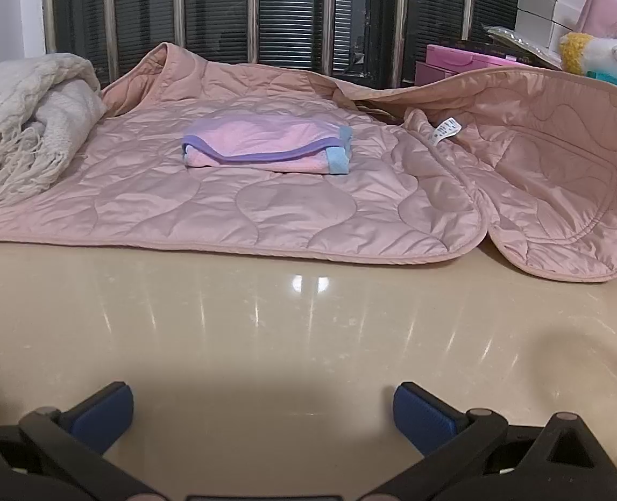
From where the camera is, is the spot at pixel (479,206) the more distant one compared to the spot at pixel (462,478)?
Yep

Give the depth of the white care label relative to the camera. I need it in millimeters.
383 millimeters

What is the true 3D distance from the spot at pixel (240,292) to the spot at pixel (369,435) (millimeters)?
104 millimeters

Does the photo show a small folded pink garment?
Yep

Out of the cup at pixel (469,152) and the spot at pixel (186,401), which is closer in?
I can't find the cup in this picture.

Point to a pink quilted jacket.
(212,194)

